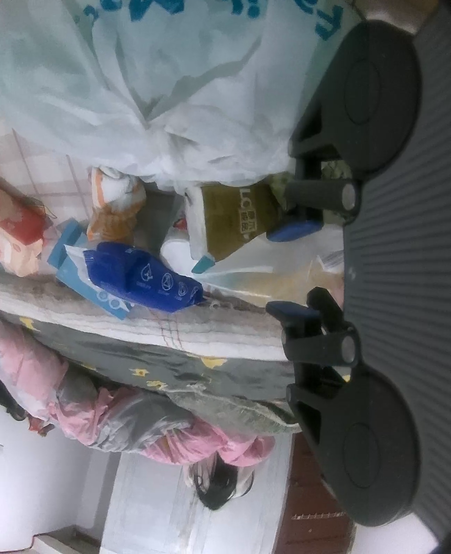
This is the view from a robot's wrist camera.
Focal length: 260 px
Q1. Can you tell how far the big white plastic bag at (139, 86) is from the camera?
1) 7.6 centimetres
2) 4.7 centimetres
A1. 1

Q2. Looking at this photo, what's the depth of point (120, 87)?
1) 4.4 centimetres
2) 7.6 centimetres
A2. 2

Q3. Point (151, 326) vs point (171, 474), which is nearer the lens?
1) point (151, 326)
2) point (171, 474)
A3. 1

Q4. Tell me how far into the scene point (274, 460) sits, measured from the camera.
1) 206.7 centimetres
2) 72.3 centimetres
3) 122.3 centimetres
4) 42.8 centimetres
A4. 1

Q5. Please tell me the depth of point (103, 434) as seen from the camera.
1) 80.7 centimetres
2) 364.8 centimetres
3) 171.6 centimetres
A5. 1

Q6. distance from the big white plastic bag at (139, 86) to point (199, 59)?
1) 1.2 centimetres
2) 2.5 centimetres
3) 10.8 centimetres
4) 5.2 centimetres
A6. 2

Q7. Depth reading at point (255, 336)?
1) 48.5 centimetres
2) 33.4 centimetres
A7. 2

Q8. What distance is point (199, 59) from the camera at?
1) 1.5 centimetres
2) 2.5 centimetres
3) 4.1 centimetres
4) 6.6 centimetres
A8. 4

